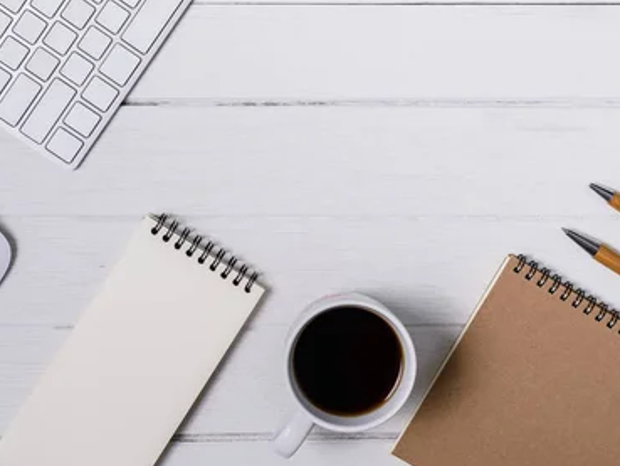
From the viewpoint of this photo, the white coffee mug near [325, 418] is 81.6 cm away.
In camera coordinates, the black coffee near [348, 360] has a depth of 83.5 cm.
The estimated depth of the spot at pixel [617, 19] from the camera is 86.6 cm.
